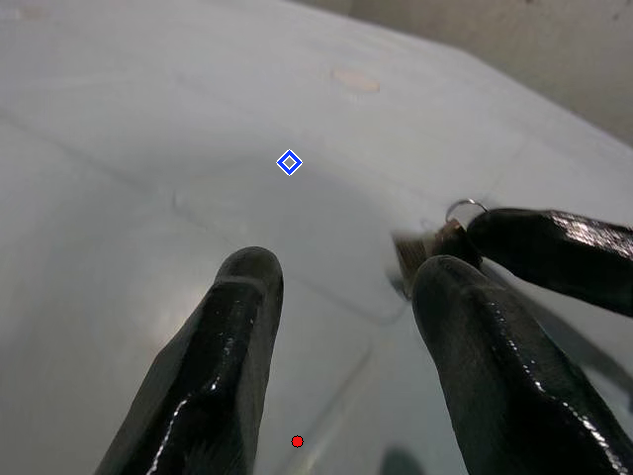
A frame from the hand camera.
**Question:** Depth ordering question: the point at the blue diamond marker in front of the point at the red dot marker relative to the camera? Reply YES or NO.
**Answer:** NO

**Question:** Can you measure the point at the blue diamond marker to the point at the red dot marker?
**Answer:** 15 cm

